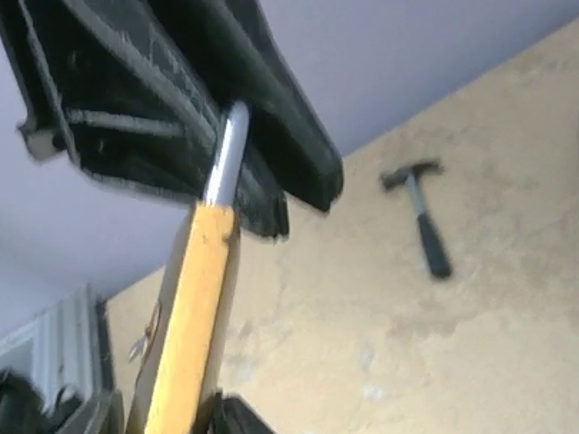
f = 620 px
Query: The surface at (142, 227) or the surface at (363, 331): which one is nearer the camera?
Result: The surface at (363, 331).
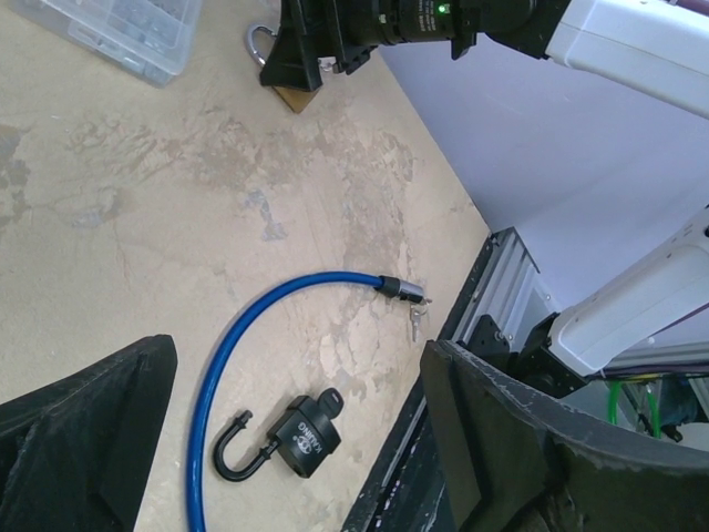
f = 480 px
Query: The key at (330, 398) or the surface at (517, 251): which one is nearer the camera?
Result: The key at (330, 398).
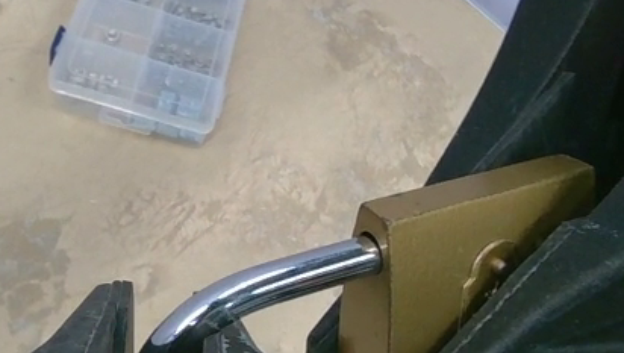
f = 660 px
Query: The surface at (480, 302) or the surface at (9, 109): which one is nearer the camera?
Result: The surface at (480, 302).
